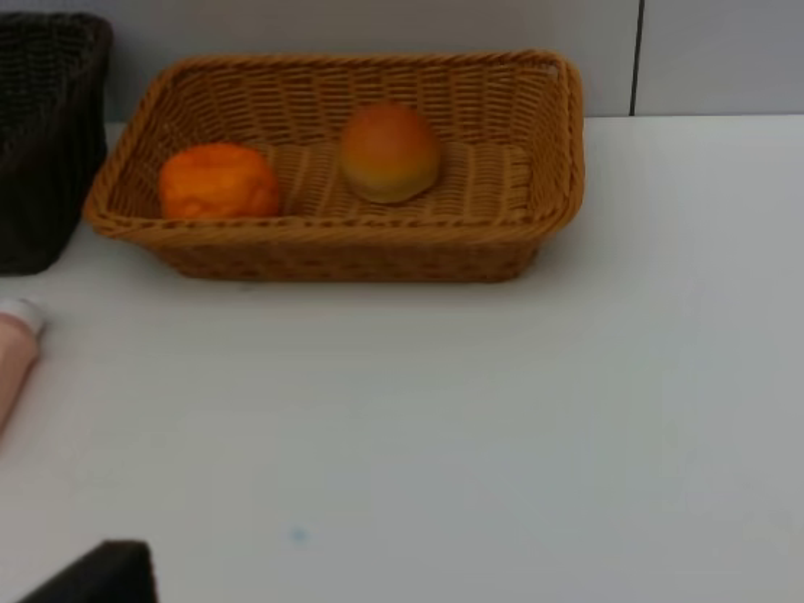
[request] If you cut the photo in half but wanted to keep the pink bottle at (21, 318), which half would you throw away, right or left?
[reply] right
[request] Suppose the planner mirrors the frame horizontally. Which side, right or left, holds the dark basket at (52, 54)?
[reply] right
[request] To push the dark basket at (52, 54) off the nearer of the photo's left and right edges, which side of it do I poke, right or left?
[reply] right
